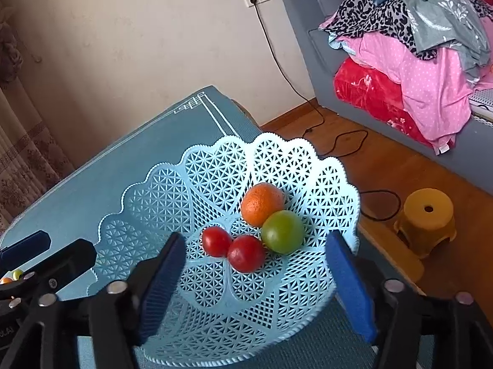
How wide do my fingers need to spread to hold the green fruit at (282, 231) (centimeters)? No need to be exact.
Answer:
3 cm
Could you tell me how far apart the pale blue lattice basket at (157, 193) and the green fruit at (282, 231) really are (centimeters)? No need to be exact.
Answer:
14 cm
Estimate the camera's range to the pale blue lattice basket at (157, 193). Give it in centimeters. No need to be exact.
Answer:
25 cm
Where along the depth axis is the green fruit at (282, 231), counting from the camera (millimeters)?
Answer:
183 mm
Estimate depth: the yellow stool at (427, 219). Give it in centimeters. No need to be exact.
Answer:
72 cm
